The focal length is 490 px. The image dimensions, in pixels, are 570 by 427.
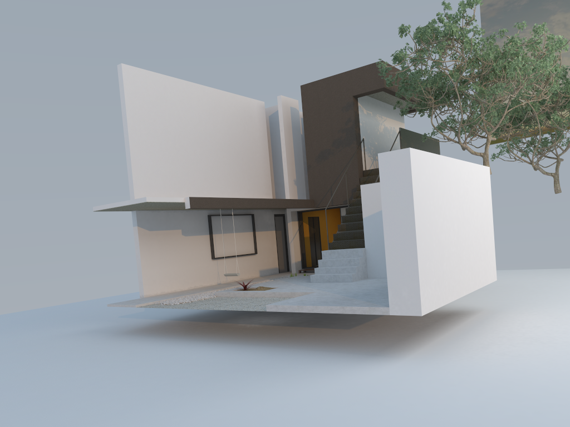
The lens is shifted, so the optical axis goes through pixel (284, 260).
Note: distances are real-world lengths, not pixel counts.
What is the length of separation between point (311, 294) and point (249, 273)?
627cm

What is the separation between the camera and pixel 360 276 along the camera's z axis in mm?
11554

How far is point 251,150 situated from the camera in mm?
15872

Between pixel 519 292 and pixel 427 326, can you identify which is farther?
pixel 519 292

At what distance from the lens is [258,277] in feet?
52.1

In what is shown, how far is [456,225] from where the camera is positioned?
27.1 ft

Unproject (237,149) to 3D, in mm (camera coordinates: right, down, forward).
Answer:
(-1468, -3439, 15340)

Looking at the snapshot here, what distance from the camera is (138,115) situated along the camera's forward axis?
1240cm

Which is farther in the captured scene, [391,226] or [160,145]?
[160,145]

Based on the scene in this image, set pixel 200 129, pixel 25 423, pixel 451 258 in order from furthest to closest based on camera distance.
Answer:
pixel 200 129 → pixel 451 258 → pixel 25 423

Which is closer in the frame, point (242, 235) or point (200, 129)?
point (200, 129)

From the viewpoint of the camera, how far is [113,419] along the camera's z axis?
221 inches

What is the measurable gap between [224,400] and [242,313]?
693 centimetres

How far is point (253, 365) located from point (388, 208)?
122 inches

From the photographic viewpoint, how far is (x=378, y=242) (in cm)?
1161

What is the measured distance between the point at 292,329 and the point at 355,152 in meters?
6.36

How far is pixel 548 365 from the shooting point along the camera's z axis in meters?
6.25

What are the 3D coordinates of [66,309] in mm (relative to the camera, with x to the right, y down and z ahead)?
(-7704, 1767, 17329)

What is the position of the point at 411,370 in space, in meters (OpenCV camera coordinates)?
(1.68, 1.47, 6.54)

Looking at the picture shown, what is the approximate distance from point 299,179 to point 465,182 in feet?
27.2

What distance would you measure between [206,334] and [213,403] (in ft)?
14.8

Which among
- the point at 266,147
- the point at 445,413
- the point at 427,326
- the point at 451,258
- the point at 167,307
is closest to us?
the point at 445,413

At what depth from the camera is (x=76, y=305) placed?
18.6 metres
